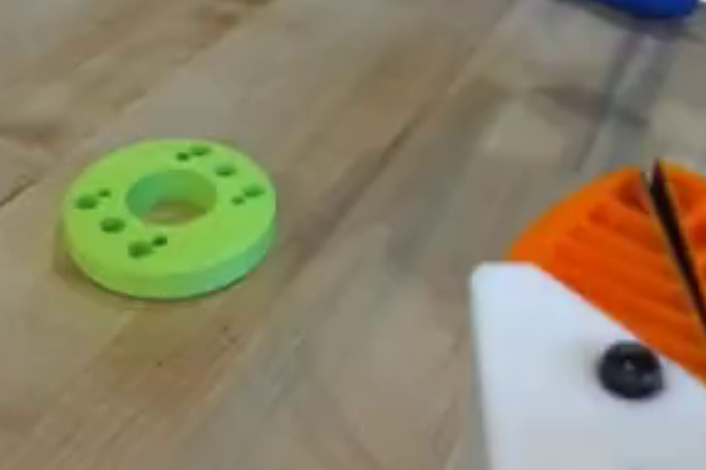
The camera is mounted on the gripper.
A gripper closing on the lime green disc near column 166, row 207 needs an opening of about 9 cm.
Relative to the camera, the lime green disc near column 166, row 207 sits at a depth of 40 cm.
